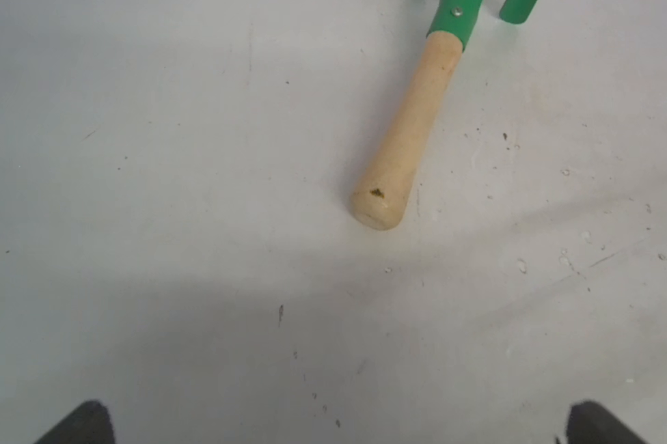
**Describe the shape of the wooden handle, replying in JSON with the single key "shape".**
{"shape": "long, tapered rod with a rounded end"}

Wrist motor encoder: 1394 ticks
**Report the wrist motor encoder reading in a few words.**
1394 ticks

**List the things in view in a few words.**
Green tool with wooden handle, pale marked surface, two dark gripper tips

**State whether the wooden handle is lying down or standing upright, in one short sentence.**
The wooden handle is lying down.

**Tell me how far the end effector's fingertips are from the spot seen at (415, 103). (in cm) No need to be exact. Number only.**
13

